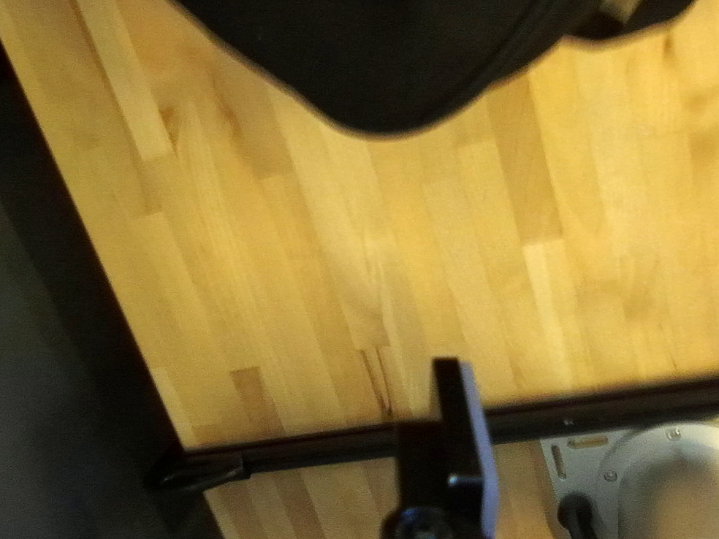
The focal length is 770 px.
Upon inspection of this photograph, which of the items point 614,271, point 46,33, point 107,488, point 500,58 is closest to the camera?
point 500,58

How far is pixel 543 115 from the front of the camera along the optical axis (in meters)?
0.487

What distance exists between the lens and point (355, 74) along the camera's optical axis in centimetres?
40.4

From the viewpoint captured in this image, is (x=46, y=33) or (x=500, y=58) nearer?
(x=500, y=58)

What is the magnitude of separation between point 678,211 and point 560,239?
0.074m

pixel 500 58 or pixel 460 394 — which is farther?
pixel 500 58

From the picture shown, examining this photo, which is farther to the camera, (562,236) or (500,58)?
(562,236)

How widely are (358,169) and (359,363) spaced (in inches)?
5.94

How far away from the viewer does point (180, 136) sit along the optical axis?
565 mm

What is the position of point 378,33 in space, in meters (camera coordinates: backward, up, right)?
(-0.387, 0.115, 0.010)

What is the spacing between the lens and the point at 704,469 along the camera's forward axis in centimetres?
48.5

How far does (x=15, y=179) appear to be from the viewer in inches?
29.84

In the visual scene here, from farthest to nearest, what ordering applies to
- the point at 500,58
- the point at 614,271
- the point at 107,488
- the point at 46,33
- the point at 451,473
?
the point at 107,488, the point at 46,33, the point at 614,271, the point at 500,58, the point at 451,473

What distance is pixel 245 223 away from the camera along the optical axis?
57.5 centimetres

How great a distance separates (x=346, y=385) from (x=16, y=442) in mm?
319

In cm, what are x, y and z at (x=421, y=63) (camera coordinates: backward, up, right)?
(-38.7, 10.1, 3.1)

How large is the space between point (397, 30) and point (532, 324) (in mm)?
241

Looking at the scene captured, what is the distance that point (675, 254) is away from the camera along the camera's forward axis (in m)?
0.492

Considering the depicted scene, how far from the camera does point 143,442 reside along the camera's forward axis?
82.7 centimetres

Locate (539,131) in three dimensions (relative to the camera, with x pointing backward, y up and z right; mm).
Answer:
(-491, 86, 114)

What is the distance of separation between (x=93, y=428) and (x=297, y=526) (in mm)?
249

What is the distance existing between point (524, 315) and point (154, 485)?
34.4 cm

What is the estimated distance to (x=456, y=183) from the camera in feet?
1.699
